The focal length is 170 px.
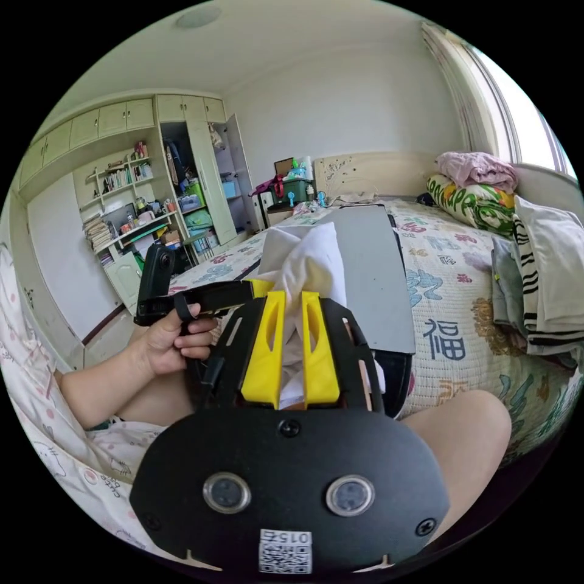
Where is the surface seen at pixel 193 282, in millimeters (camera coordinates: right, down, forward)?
(-529, -83, 840)

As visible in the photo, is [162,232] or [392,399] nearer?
[392,399]

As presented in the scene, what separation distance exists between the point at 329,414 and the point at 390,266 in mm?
634

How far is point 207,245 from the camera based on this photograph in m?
3.30

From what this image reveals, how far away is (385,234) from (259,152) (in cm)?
354.7

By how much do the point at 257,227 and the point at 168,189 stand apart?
2065 millimetres

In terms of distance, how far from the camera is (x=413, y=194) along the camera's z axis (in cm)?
202.9

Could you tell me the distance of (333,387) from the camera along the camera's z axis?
0.206 ft

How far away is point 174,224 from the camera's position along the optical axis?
2.62 meters

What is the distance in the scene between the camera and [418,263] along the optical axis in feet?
1.82

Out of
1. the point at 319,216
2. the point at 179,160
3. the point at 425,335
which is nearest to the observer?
the point at 425,335

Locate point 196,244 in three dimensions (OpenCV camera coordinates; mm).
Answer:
(-1902, -1073, 3049)

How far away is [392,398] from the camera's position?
0.25 m

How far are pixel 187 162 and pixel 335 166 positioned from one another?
9.283ft

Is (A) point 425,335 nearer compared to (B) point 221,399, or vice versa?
(B) point 221,399

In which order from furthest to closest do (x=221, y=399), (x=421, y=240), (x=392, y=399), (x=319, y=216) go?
(x=319, y=216), (x=421, y=240), (x=392, y=399), (x=221, y=399)

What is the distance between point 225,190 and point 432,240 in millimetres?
4005

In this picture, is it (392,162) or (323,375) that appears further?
(392,162)

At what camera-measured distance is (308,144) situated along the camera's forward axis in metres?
2.41

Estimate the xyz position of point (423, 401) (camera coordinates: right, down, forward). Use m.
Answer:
(0.249, 0.194, 0.230)

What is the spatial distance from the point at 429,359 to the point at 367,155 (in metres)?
3.20

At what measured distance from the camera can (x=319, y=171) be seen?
2.65 m

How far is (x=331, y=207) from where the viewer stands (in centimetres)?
218.9
